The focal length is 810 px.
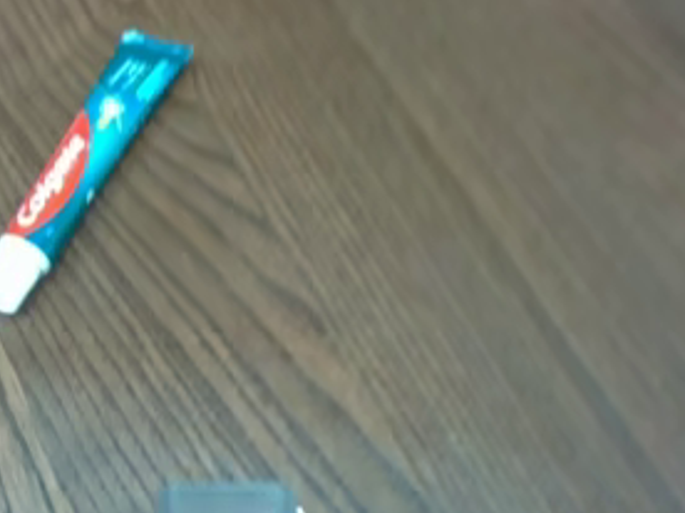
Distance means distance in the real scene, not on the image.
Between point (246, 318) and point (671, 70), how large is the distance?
0.27 metres

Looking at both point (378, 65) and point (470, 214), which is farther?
point (378, 65)

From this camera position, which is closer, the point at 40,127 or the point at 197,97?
the point at 40,127

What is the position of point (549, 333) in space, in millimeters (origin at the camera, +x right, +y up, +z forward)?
(85, -33, 351)

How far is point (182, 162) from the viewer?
34.4 centimetres

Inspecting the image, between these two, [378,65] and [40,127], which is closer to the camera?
[40,127]

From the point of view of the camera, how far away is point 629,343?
359 millimetres

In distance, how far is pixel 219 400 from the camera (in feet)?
0.99

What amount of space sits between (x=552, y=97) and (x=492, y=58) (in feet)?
0.11

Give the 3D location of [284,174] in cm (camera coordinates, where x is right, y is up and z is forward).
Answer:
(-2.6, 3.6, 35.4)

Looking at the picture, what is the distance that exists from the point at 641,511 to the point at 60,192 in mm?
256

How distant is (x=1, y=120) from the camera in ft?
1.09

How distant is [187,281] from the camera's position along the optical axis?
32.0cm

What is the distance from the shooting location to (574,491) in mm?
321

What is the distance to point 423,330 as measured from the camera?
13.24 inches

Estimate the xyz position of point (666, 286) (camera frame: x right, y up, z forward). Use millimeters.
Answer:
(141, -14, 378)

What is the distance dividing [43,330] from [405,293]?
0.485ft

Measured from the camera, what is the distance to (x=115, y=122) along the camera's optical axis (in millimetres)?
325

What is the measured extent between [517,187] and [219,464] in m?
0.19

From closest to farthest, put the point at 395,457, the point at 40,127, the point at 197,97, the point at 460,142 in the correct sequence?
the point at 395,457
the point at 40,127
the point at 197,97
the point at 460,142

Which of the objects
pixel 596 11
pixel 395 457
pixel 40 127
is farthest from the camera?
pixel 596 11

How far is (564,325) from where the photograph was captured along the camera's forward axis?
35.5 centimetres

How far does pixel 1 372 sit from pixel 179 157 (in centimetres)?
12.0
